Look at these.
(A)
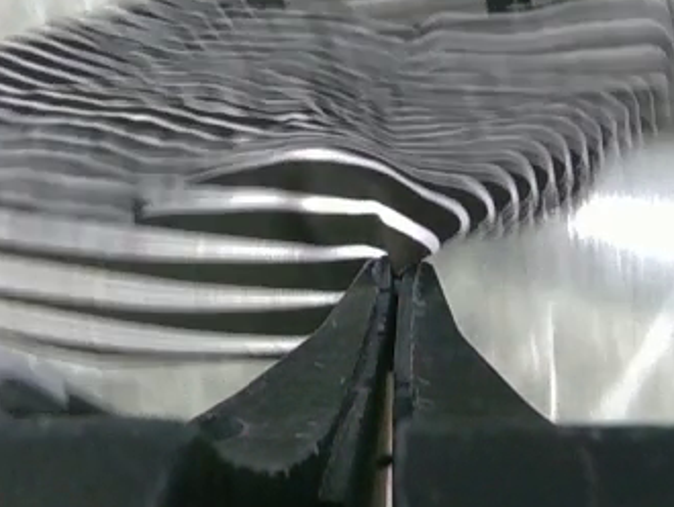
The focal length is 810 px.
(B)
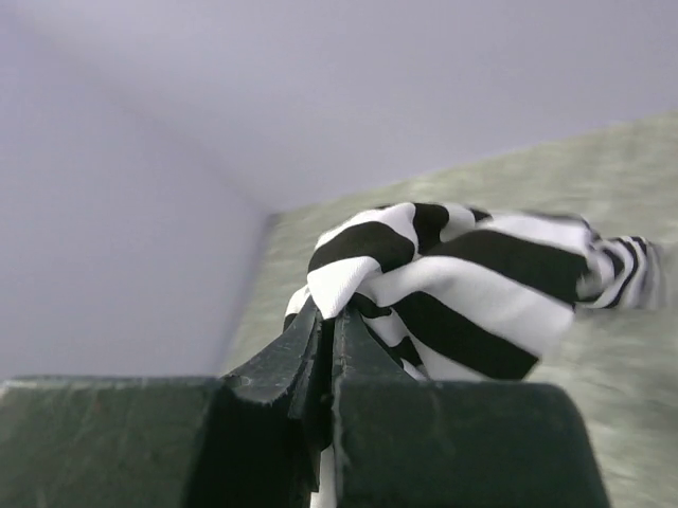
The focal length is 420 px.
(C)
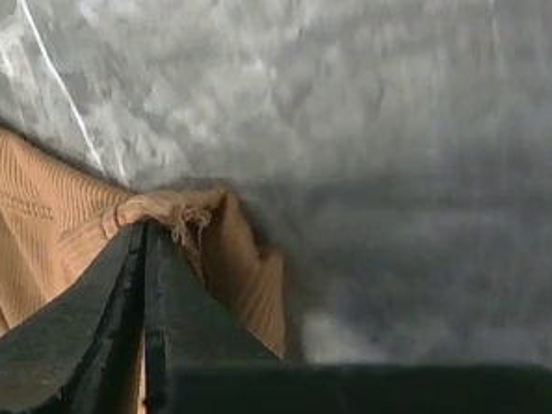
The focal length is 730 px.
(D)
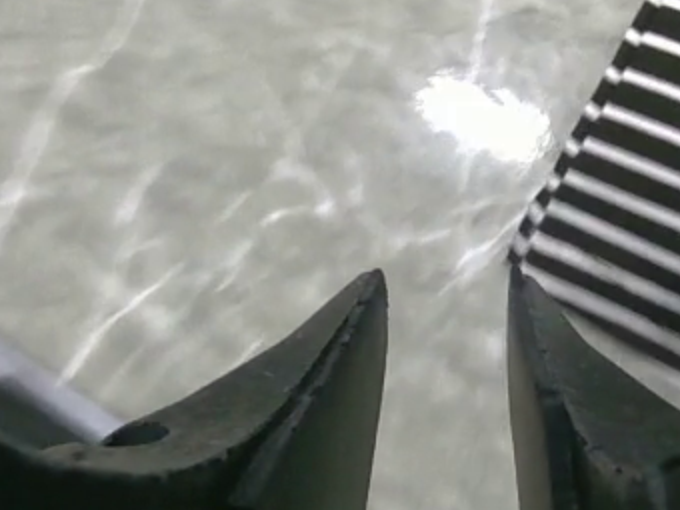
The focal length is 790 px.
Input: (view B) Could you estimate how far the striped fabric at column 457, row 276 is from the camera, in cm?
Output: 16.2
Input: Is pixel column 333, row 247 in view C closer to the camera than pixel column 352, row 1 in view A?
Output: Yes
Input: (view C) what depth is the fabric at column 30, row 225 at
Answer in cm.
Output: 20.4
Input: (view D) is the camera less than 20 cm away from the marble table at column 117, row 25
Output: No
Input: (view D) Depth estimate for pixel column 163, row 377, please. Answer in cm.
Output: 29.5
